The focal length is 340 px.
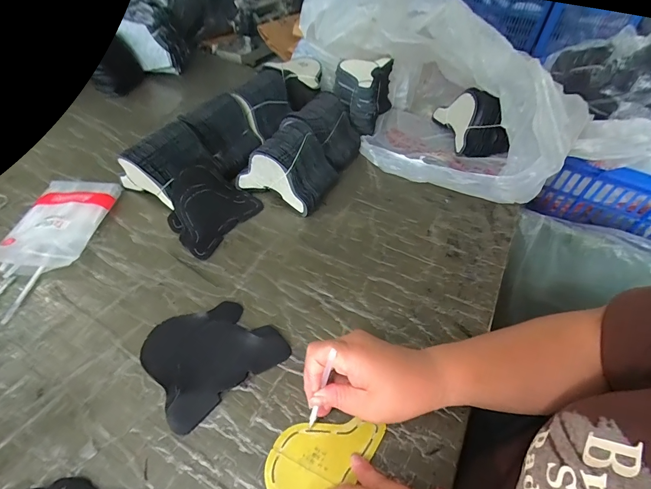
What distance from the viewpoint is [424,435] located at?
1.083ft

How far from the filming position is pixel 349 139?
1.985 feet

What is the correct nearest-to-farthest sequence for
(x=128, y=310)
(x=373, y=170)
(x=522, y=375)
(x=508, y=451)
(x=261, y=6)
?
(x=522, y=375)
(x=508, y=451)
(x=128, y=310)
(x=373, y=170)
(x=261, y=6)

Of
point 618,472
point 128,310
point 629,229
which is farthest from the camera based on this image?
point 629,229

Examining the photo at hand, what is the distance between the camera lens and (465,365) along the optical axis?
0.30m

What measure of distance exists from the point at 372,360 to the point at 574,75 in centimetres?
80.6

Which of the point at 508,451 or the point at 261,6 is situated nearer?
the point at 508,451

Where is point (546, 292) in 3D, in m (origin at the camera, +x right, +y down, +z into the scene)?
(0.503, 0.108, 0.774)

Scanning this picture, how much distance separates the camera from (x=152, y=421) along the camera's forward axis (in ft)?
1.10

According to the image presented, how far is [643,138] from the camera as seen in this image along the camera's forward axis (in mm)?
550

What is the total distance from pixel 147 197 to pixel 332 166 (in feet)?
0.99

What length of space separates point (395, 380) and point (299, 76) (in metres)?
0.58

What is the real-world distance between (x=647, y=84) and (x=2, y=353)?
112.9 cm

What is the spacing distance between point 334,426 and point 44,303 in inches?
14.62

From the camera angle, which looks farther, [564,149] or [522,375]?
[564,149]

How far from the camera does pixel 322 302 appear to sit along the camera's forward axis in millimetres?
428

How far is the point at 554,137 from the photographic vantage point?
1.696 ft

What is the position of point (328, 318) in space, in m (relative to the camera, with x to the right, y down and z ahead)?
(0.004, 0.090, 0.413)

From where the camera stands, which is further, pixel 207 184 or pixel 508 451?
pixel 207 184

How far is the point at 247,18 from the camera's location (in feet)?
2.70

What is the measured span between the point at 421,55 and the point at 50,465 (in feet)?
2.55

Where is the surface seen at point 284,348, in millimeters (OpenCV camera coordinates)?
(-47, 118, 386)

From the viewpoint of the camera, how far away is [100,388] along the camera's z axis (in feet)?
1.16
